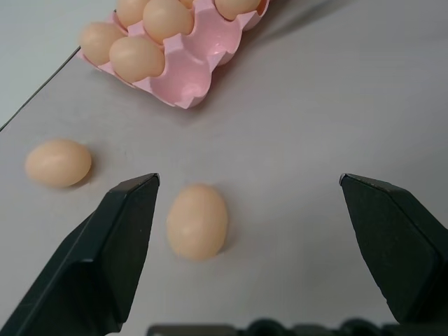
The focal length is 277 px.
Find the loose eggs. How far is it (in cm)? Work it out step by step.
Position in the image: (197, 221)
Edges: (197, 184), (197, 260)
Span in pixels = 260 - 184 = 76 px
True span ~ 4.5 cm
Distance = focal length * true span / span in pixels = 277 * 4.5 / 76 = 16.4 cm
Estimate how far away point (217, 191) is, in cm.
19.2
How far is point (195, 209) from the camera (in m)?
0.16
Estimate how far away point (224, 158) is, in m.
0.20
